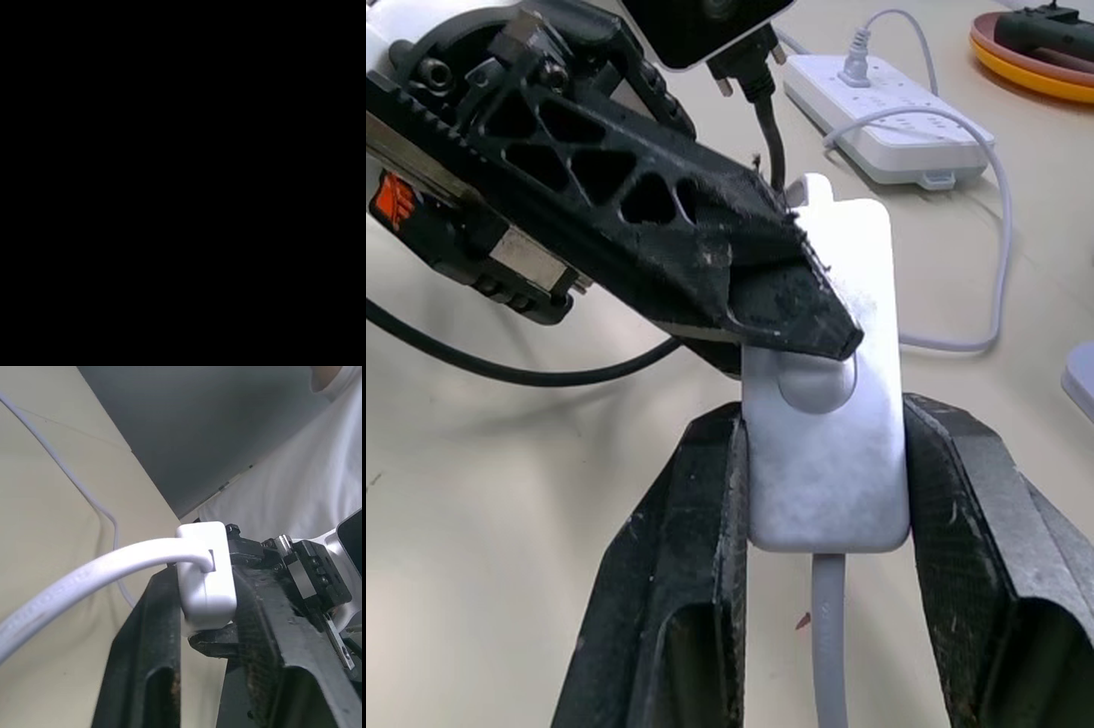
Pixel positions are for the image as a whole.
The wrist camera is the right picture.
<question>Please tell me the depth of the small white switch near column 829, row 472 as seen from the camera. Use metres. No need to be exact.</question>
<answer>0.09 metres</answer>
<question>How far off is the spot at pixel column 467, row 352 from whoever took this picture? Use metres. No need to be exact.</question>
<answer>0.26 metres</answer>
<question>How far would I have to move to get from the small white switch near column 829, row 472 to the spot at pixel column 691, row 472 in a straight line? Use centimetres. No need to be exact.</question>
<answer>2 centimetres</answer>
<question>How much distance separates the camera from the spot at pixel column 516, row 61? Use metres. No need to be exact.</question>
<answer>0.10 metres</answer>
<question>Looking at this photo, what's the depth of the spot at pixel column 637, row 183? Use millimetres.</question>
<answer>90 millimetres</answer>
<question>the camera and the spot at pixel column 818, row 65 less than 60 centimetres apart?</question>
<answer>yes</answer>
